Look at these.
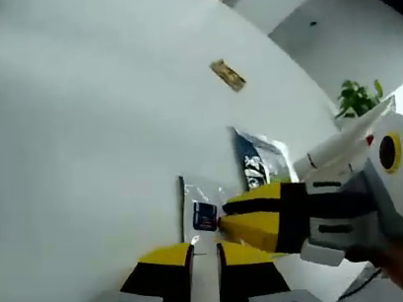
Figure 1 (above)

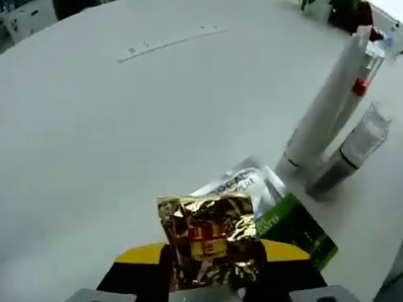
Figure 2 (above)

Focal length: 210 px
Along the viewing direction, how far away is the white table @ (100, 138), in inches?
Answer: 10.2
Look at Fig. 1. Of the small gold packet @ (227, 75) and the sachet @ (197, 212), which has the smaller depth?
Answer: sachet
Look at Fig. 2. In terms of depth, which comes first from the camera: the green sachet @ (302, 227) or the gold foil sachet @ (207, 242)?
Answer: gold foil sachet
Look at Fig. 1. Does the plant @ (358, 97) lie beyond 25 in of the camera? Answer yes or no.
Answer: yes
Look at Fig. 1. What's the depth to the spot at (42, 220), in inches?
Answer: 3.4
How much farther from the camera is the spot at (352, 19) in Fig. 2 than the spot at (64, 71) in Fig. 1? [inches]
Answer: 18.6
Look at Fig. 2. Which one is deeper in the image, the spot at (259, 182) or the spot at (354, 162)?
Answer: spot at (259, 182)
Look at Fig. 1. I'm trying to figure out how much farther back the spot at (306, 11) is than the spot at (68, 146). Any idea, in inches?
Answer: 99.7
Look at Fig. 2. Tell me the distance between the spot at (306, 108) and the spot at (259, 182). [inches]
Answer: 6.8
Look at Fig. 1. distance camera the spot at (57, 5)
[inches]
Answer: 6.9
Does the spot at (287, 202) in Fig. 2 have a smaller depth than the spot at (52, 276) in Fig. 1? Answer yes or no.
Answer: no
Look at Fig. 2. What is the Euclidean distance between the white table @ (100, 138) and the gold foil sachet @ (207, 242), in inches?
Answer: 8.4
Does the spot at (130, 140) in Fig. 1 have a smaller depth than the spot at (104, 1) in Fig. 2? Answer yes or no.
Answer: yes
